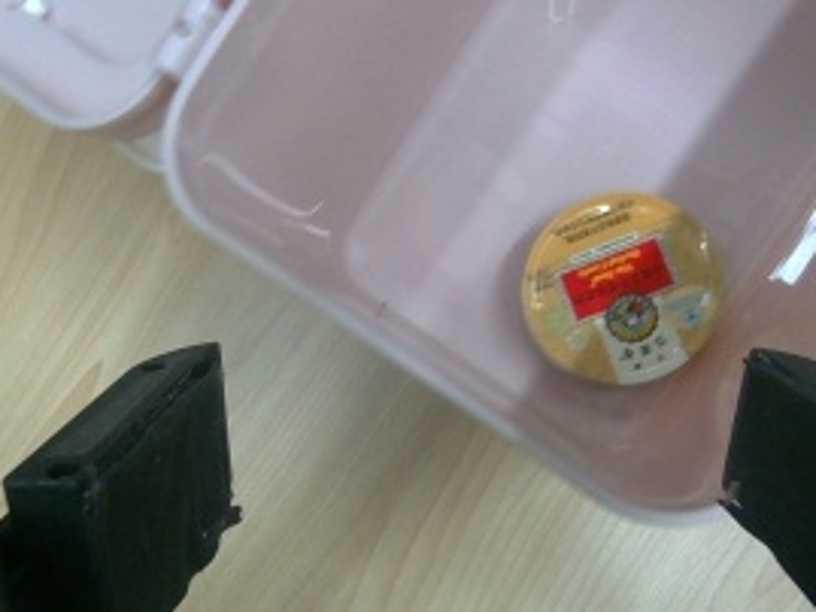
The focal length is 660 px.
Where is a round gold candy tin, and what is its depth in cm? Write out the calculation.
Position in the image: (620, 283)
Edge pixels: (523, 289), (720, 289)
Apparent span = 720 - 523 = 197 px
Real span ≈ 7.1 cm
Depth = focal length · real span / apparent span = 660 · 7.1 / 197 = 23.8 cm
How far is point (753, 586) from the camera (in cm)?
24.9
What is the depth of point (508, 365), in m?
0.265
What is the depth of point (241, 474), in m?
0.284
